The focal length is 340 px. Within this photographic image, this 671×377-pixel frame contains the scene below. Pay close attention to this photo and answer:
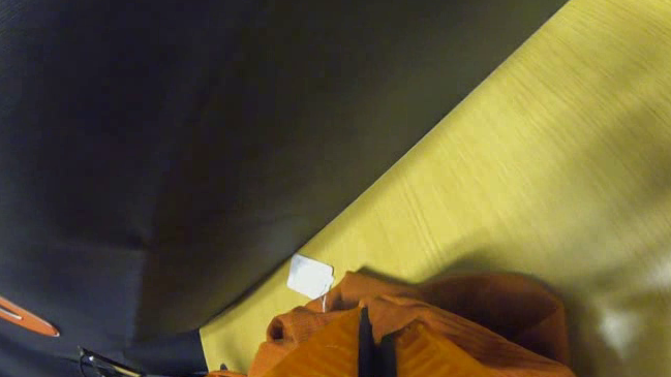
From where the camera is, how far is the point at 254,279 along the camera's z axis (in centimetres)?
41.0

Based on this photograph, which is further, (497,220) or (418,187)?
(418,187)

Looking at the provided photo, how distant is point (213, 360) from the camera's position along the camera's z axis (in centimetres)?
59.8

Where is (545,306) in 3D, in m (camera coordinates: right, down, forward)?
(0.114, 0.079, 0.149)

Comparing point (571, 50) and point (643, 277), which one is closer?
point (643, 277)

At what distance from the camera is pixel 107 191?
0.147m

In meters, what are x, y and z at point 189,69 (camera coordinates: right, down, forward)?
(-0.060, -0.052, 0.116)

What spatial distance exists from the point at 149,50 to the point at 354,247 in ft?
0.874

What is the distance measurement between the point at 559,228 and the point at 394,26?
16.8 cm

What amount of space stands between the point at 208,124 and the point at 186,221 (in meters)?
0.097

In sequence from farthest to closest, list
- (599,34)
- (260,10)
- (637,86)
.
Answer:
(599,34)
(637,86)
(260,10)

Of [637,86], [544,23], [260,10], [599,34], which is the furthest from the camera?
[544,23]

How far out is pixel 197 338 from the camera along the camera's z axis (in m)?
0.689

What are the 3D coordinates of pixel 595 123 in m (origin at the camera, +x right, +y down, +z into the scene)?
(0.165, -0.044, 0.161)

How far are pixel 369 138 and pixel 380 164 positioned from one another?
54 mm

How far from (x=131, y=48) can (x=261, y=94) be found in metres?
0.068

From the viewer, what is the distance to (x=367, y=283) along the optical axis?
0.869 ft

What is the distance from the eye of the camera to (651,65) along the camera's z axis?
0.125m

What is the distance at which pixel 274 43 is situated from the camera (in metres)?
0.126

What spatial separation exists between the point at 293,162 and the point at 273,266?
0.229 meters

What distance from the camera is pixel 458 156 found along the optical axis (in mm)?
248

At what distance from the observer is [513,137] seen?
21.1 cm

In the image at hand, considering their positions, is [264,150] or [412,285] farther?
[412,285]
